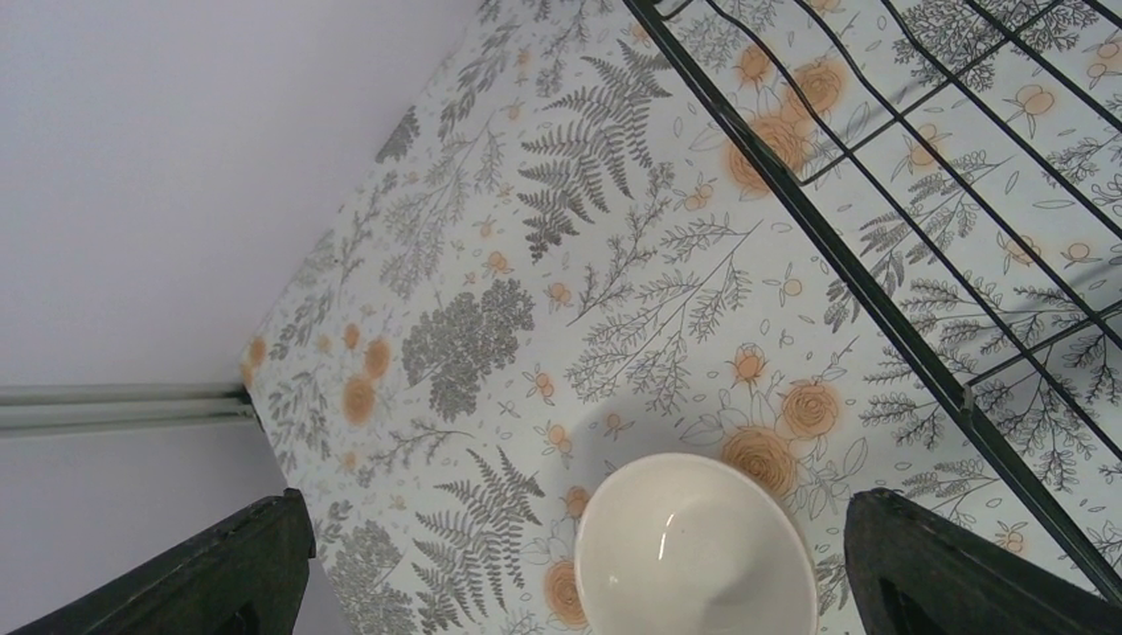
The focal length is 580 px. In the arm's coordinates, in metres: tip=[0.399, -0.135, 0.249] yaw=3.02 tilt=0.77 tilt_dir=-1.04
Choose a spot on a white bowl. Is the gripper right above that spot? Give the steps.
White bowl: pixel (691, 554)
Spot straight below the gripper: (809, 437)
Gap right in the image ≈ -0.064 m
Gap up in the image ≈ -0.063 m
Image right, in the arm's axes = (cos(yaw), sin(yaw)) = (cos(3.02), sin(3.02)) = (-0.993, 0.121)
Image up, in the arm's axes = (-sin(yaw), cos(yaw)) = (-0.121, -0.993)
Move = gap right × image right + gap up × image up = -0.064 × (-0.993, 0.121) + (-0.063) × (-0.121, -0.993) = (0.071, 0.055) m
Goal = tip + move = (0.399, -0.135) + (0.071, 0.055) = (0.470, -0.080) m
Length of the move = √(0.071² + 0.055²) = 0.090 m
Lined up (within 0.02 m)? 0.090 ≥ 0.02, so no
